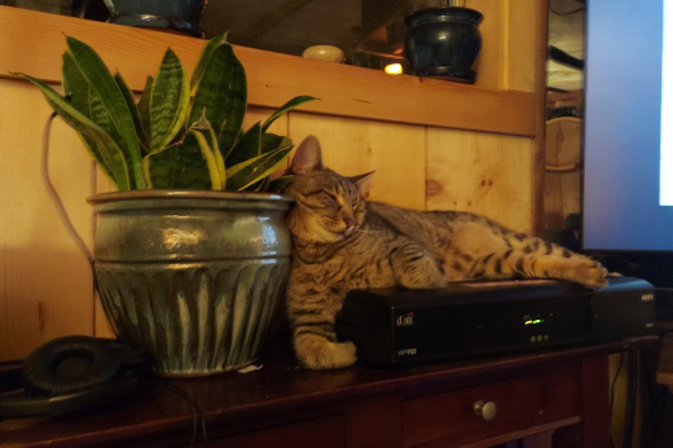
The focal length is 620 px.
What's the real length of the black satellite tv box, longest dimension? Tell me briefly.
close to 0.417 m

Given the black satellite tv box and the headphone ear cup @ (70,365), return the one closer to the camera. Tell me briefly.
Closer: the headphone ear cup

How long would the headphone ear cup @ (70,365) be if I held it up to a ruler? Tell me briefly.
About 0.095 m.

